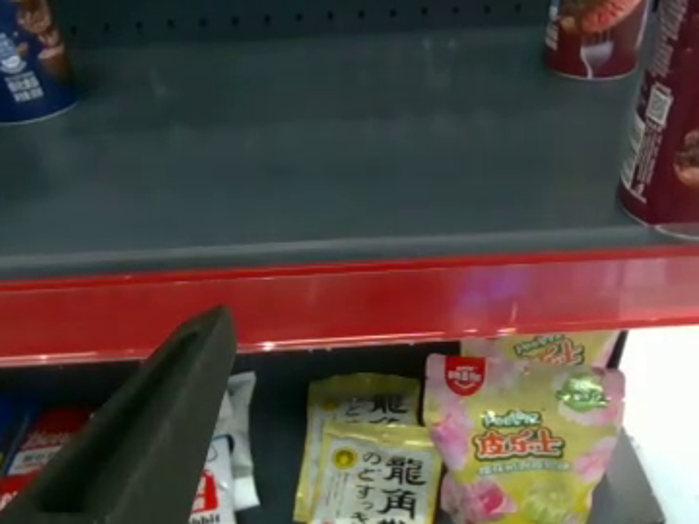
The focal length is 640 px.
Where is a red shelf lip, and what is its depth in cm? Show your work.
Position in the image: (82, 319)
Endpoints: (314, 265), (318, 347)
Size in pixels = √((318 - 314)² + (347 - 265)²) = 82 px
Real size ≈ 4.0 cm
Depth = focal length × real size / size in pixels = 640 × 4.0 / 82 = 31.2 cm
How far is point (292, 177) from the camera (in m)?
0.35
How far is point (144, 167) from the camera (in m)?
0.36
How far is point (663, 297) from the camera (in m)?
0.32
